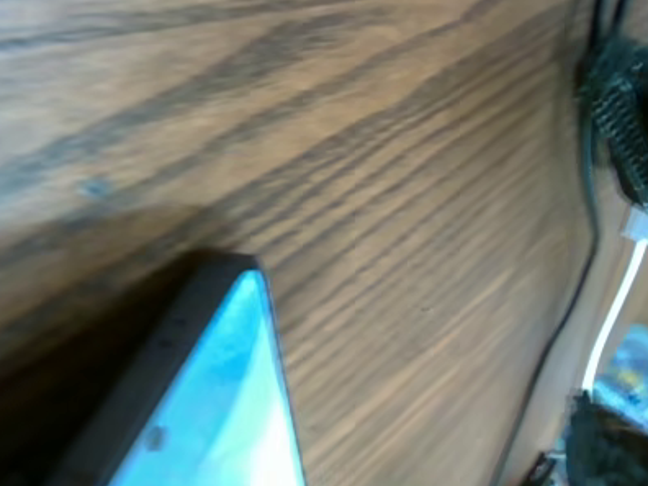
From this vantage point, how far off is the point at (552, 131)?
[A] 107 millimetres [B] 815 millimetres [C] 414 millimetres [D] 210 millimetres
[D] 210 millimetres
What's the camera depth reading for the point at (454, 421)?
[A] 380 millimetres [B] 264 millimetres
[B] 264 millimetres
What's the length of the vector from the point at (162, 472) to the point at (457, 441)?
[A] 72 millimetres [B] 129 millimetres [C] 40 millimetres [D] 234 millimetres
[D] 234 millimetres
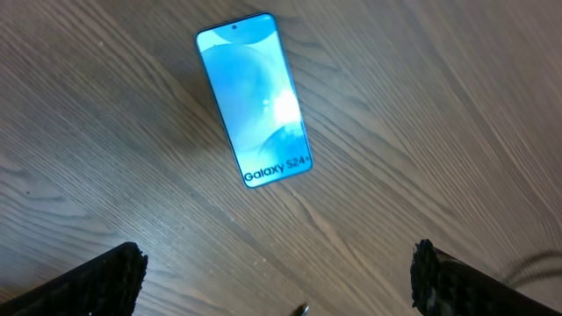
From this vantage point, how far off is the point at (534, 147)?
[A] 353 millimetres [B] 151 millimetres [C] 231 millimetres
[A] 353 millimetres
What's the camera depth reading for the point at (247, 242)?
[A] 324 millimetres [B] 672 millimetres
[A] 324 millimetres
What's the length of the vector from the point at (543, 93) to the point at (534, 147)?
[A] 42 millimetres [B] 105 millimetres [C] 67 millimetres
[C] 67 millimetres
